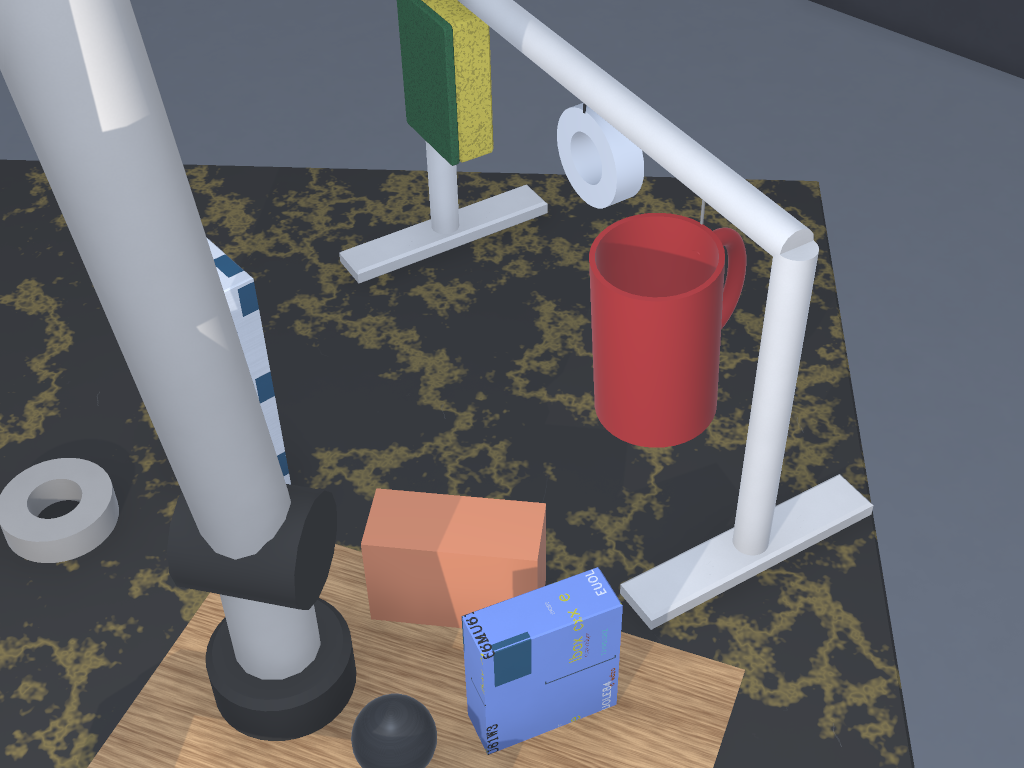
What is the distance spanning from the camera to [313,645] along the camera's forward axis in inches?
27.56

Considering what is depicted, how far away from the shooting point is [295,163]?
2.65 metres

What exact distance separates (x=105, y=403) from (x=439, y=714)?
33.1 centimetres

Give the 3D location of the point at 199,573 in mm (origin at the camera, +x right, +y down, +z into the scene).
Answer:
(-145, 88, 636)

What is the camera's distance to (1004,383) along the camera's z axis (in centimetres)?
216.6

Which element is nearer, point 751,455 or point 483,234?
point 751,455

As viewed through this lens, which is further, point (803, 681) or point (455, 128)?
point (455, 128)

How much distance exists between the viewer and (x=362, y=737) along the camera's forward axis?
671 mm

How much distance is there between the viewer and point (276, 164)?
8.686 ft

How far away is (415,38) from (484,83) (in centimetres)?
5.2

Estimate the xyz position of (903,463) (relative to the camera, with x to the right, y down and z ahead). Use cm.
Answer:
(58.2, 11.8, 204.2)

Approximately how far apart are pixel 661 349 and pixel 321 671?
238 millimetres

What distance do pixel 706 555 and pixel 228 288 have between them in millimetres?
305

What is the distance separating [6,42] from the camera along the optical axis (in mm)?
404

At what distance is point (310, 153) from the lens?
2.67 meters

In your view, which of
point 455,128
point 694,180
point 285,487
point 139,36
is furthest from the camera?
point 455,128

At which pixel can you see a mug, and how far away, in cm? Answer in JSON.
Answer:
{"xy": [660, 335], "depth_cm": 68.7}

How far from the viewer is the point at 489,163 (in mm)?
2639
